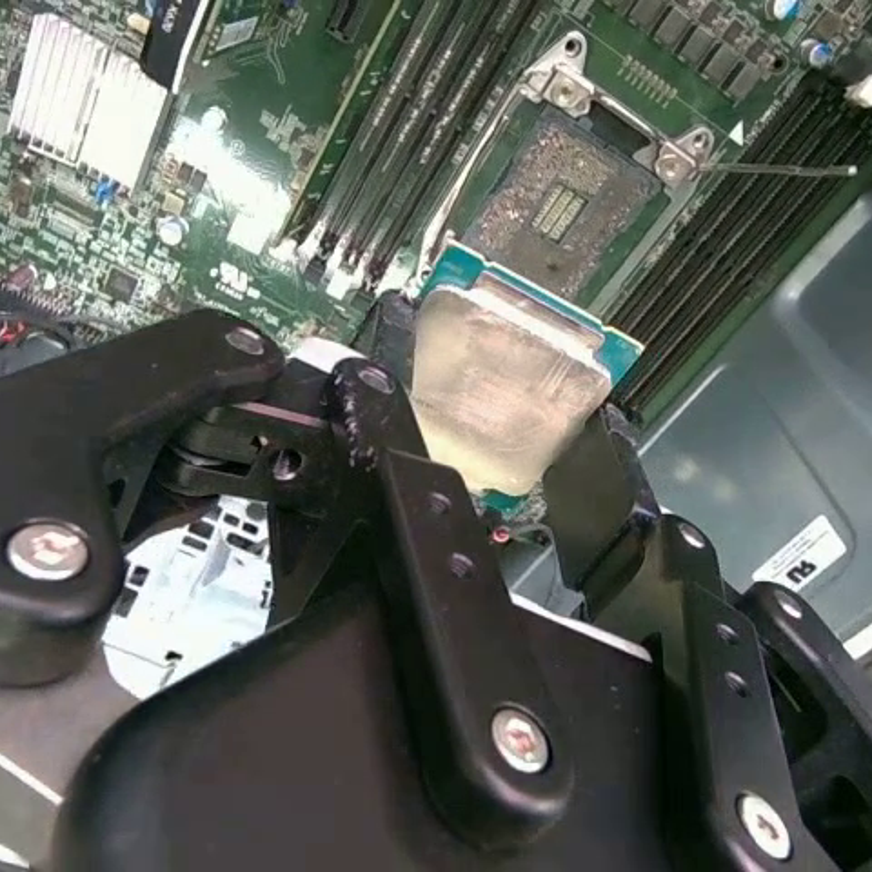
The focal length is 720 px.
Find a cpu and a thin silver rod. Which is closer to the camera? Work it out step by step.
Cpu: at (504, 386), depth ~ 14.6 cm
Thin silver rod: at (787, 171), depth ~ 25.2 cm
Comparison: 14.6 < 25.2
Closer: cpu
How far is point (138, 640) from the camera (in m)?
0.28
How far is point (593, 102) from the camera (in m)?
0.24
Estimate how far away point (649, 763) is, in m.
0.08
